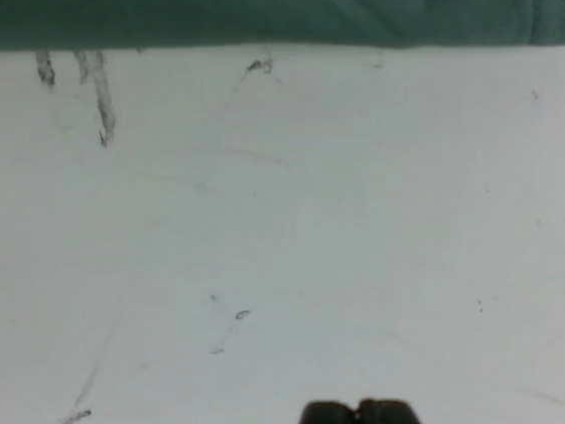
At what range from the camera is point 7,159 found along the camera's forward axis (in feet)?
0.867

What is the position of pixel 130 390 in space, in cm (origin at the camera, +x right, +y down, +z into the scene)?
(-4.5, 5.3, 27.2)

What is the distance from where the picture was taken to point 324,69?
0.811 ft

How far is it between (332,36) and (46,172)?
90 millimetres

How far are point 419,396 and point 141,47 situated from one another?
125mm

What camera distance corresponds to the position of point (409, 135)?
9.73 inches

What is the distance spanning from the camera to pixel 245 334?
0.264 meters

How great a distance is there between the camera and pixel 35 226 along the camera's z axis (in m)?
0.267

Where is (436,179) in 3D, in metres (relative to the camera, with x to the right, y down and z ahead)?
(0.042, -0.009, 0.248)

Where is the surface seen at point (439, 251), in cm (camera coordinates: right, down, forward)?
(4.4, 1.1, 25.2)

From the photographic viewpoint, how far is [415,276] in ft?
0.833

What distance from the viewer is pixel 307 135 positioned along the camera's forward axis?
25.1 centimetres

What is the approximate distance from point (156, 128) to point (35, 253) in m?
0.052

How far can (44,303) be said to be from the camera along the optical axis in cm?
27.1

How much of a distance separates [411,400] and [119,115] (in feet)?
0.380

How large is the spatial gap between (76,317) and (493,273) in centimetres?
12.1

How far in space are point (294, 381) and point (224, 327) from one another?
0.026 meters

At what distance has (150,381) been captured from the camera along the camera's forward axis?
27.1 cm
